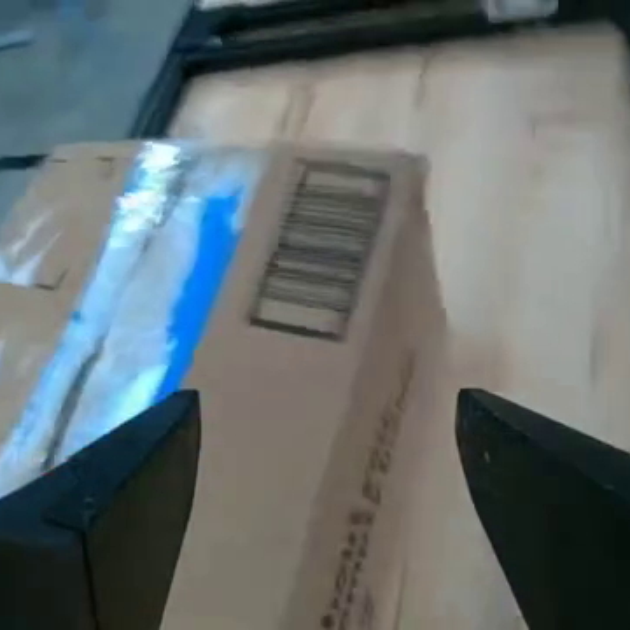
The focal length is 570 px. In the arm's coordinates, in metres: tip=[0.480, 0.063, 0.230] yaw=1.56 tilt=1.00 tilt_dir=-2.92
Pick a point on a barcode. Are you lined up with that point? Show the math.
Barcode: at (322, 247)
Going straight down, the gripper lands at: (451, 598)
Offset right in the image ~ -0.017 m
Offset up in the image ~ 0.103 m
Image right, in the arm's axes = (cos(yaw), sin(yaw)) = (cos(1.56), sin(1.56)) = (0.011, 1.000)
Image up, in the arm's axes = (-sin(yaw), cos(yaw)) = (-1.000, 0.011)
Move = offset right * image right + offset up * image up = -0.017 * (0.011, 1.000) + 0.103 * (-1.000, 0.011) = (-0.103, -0.016) m
Goal = tip + move = (0.480, 0.063) + (-0.103, -0.016) = (0.377, 0.047) m
Length of the move = sqrt((-0.103)**2 + (-0.016)**2) = 0.104 m
Lined up (within 0.02 m)? 0.104 >= 0.02, so no
